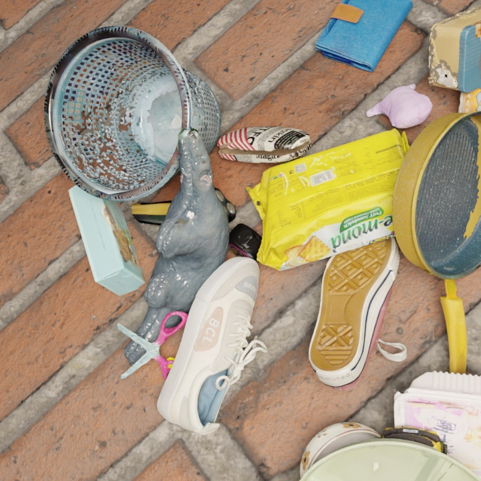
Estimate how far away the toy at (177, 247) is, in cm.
82.9
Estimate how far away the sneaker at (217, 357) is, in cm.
80.6
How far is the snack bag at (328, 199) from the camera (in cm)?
82.8
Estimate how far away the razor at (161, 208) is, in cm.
92.7
